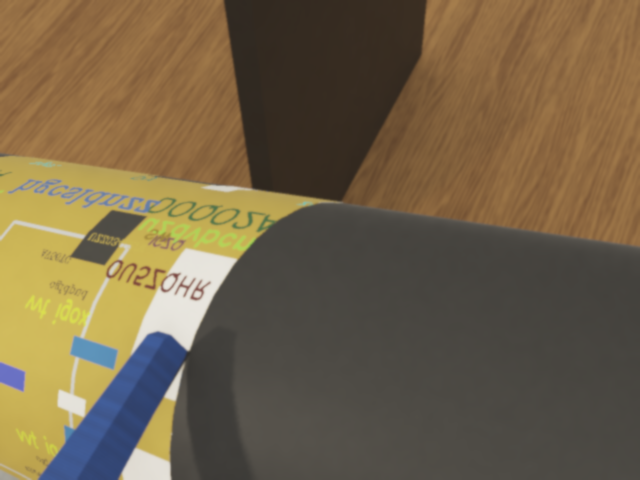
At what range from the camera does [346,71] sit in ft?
4.780

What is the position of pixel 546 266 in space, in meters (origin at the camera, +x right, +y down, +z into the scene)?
(0.038, 0.004, 0.141)

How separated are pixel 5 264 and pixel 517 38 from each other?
1924 mm

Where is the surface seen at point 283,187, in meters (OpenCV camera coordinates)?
(-0.058, -0.083, 1.351)

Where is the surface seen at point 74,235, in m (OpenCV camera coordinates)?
(-0.055, -0.001, 0.192)

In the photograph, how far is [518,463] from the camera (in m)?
0.120

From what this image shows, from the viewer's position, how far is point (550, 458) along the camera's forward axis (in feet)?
0.388

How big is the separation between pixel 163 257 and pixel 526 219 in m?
1.580

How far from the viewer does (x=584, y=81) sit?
1.899 meters

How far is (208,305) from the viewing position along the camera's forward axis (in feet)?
0.529

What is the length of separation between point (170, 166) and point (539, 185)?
30.20 inches

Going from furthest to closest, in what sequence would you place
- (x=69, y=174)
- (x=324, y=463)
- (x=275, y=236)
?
(x=69, y=174) → (x=275, y=236) → (x=324, y=463)

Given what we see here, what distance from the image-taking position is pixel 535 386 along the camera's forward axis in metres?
0.124

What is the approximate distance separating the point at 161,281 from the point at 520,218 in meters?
1.583

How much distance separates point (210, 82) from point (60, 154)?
370 mm

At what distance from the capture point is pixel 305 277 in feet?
0.511

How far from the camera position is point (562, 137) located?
5.934ft

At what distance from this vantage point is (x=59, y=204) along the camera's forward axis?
0.205 meters

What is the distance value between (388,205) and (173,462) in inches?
61.95

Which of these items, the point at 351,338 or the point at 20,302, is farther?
the point at 20,302

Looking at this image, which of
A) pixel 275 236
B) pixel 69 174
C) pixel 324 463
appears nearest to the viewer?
pixel 324 463

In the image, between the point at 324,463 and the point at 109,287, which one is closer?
the point at 324,463
